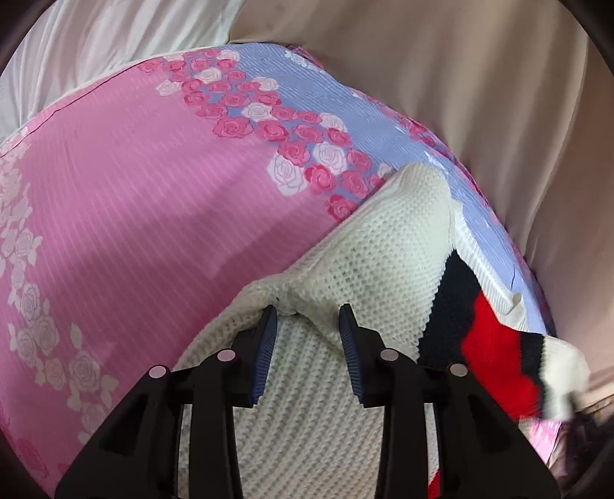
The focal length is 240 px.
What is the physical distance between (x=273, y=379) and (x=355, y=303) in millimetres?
63

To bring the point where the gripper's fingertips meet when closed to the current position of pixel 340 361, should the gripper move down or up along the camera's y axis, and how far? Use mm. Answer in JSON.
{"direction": "down", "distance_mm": 30}

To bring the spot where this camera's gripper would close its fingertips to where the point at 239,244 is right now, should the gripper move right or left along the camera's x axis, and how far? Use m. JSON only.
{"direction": "left", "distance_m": 0.041}

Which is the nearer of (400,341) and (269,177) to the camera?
(400,341)

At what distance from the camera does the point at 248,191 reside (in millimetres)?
161

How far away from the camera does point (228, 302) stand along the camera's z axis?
0.126 m

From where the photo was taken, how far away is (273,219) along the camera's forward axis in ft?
0.523

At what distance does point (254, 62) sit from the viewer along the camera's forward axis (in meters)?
0.259

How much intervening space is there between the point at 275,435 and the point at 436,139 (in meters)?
0.498

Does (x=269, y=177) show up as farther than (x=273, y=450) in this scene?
Yes

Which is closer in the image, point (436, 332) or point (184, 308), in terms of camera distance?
point (184, 308)

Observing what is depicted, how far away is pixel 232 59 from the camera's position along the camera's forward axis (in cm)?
24.7

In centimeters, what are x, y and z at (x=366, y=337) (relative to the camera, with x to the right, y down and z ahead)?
(2.5, 3.6, 9.2)

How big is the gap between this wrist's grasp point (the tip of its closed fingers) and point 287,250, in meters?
0.043

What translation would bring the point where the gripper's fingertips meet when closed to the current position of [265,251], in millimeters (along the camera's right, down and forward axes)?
(-25, -34, 17)

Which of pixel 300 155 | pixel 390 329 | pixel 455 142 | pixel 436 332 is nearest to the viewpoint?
pixel 390 329

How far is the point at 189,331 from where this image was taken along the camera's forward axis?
4.39 inches

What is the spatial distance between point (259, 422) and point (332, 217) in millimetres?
149

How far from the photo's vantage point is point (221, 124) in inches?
7.17

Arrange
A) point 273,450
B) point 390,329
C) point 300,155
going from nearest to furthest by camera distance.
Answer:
point 273,450 < point 390,329 < point 300,155

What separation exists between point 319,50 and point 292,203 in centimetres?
39.4

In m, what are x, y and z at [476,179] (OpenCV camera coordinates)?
(0.351, -0.145, 0.380)

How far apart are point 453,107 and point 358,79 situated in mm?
186

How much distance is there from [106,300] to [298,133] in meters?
0.211

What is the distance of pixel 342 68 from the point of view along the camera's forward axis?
0.355 m

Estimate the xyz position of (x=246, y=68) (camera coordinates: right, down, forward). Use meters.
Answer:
(-0.081, -0.246, 0.245)

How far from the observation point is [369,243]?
0.476ft
